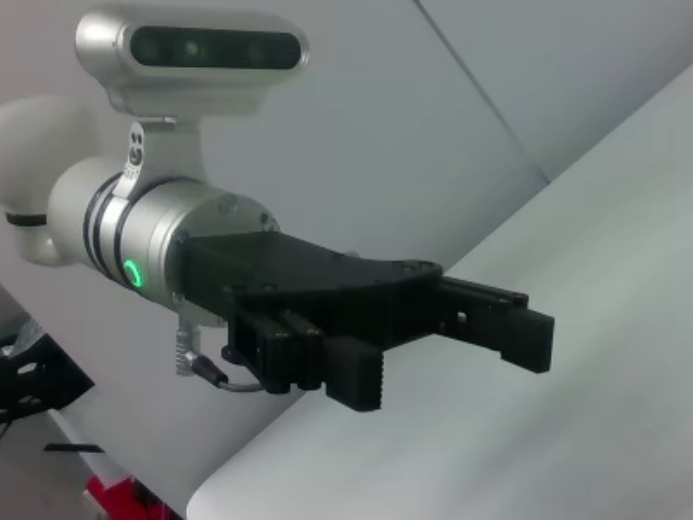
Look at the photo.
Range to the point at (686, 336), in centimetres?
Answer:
Roughly 51.5 cm.
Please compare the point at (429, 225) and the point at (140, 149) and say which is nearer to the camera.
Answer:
The point at (140, 149), it seems.
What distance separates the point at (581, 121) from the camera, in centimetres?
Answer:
90.6 cm or so.
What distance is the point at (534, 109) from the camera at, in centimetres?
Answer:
It's about 89.8 cm away.
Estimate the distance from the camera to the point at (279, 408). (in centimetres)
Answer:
Depth: 85.4 cm.
